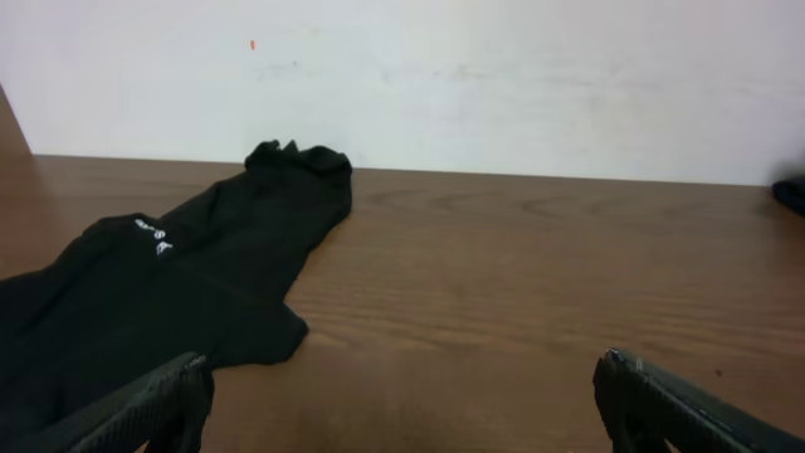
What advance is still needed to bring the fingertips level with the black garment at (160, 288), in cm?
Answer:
21.5 cm
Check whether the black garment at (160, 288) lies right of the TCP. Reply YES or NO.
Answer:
NO
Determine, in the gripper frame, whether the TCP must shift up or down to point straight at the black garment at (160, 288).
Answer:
down
